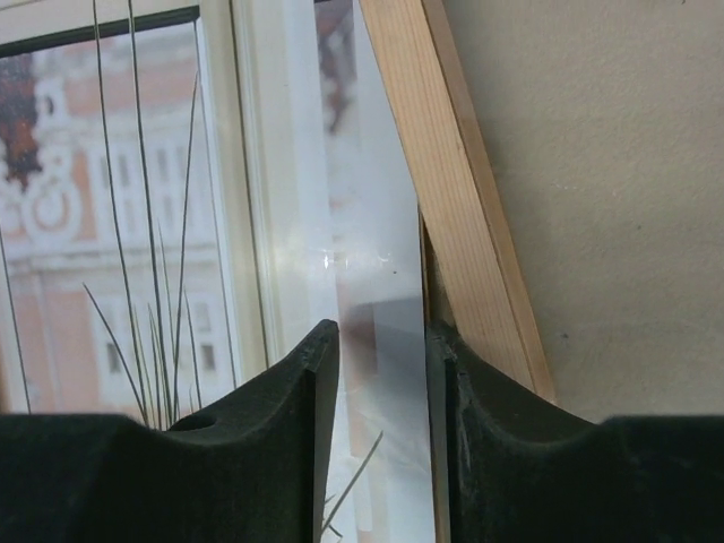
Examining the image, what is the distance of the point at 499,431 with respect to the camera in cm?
6.4

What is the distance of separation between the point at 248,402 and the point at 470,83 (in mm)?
107

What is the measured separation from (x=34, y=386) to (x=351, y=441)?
13.4cm

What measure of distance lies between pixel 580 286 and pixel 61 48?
0.20 metres

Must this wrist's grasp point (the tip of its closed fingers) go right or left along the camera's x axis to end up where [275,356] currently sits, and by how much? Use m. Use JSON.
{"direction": "left", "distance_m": 0.036}

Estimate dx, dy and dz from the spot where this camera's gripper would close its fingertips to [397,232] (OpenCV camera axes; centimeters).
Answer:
(0.5, -3.0, 0.1)

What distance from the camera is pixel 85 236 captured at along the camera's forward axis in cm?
18.6

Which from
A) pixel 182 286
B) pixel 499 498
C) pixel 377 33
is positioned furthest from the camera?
pixel 182 286

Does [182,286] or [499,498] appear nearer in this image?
[499,498]

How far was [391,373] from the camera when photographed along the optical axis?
15.6 cm

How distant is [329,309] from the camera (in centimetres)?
16.0

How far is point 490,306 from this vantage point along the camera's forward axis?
0.417 feet

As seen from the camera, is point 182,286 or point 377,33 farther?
point 182,286

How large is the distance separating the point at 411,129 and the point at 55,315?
15.7cm

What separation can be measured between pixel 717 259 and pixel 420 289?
0.269 ft

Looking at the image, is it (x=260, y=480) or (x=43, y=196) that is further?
(x=43, y=196)

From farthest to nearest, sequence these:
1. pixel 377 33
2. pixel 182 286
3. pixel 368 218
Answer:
pixel 182 286
pixel 368 218
pixel 377 33

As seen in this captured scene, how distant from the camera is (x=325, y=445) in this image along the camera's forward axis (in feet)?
0.41

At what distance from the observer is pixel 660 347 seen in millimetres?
133

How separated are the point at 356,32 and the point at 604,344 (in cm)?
11.8

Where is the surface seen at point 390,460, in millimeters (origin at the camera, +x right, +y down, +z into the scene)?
(10, 62, 159)

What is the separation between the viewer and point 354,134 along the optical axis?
0.15 metres

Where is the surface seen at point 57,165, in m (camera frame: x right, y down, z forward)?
(-0.112, -0.039, 0.187)

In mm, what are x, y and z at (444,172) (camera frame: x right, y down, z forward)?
(21, -25, 126)

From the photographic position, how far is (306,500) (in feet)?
0.32

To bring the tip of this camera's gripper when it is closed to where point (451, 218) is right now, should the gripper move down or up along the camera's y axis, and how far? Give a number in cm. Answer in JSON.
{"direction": "up", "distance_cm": 3.1}

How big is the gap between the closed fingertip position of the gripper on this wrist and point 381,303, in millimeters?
9
